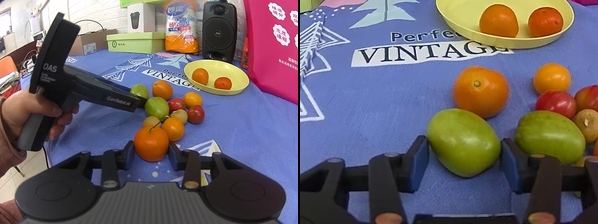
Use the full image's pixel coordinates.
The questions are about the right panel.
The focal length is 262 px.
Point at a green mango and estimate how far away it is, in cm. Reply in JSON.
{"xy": [463, 142], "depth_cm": 13.6}
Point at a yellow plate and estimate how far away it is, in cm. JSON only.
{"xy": [462, 1], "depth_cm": 36.4}
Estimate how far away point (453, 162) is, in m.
0.138
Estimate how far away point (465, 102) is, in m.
0.192
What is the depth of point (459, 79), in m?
0.196
